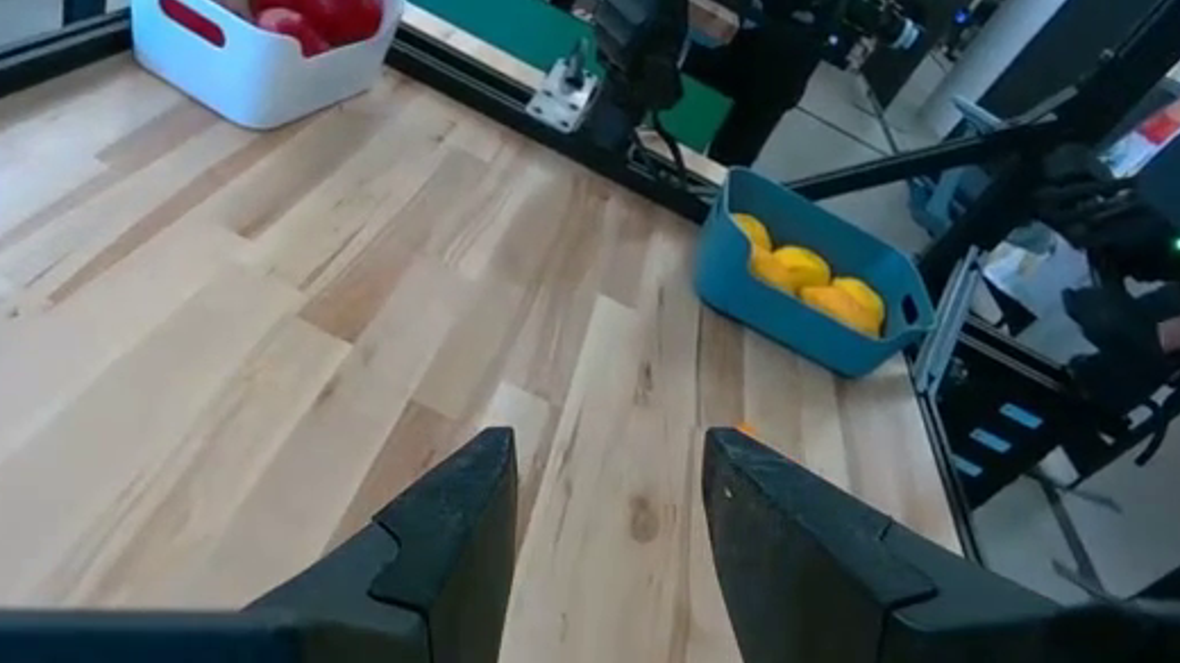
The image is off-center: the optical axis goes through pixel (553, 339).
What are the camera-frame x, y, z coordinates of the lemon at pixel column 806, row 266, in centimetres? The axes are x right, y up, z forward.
22.5, 6.2, 64.9

